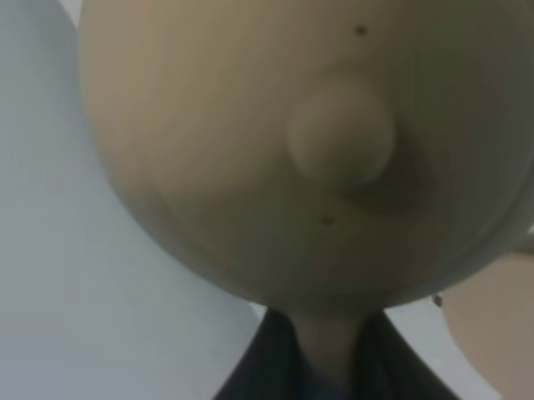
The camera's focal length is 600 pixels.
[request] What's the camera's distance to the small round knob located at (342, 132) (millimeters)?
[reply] 83
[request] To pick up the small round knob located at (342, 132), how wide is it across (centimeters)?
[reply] 1.5
